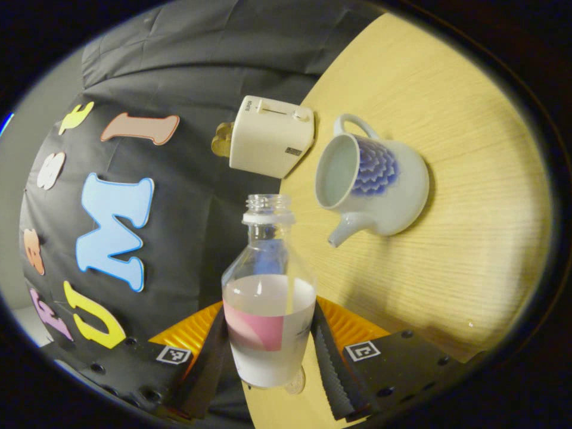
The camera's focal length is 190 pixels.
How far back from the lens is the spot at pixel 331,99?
30 cm
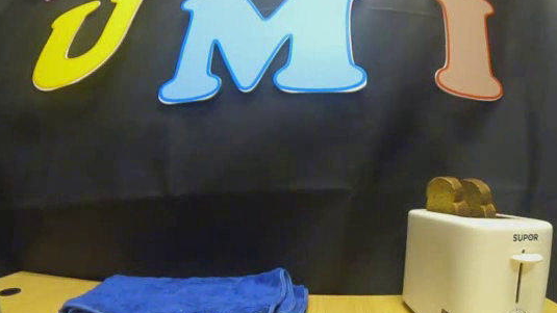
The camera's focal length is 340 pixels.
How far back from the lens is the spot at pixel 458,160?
50 cm
